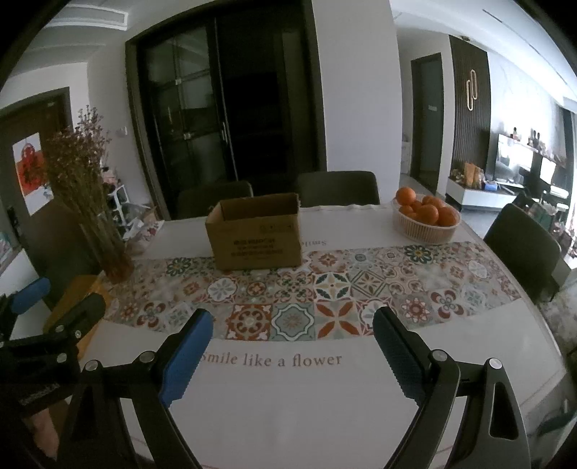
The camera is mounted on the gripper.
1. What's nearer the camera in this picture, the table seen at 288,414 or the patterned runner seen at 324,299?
table
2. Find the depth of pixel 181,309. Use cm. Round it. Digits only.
49
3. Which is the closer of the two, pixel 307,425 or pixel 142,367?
pixel 142,367
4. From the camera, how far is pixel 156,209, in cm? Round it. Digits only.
182
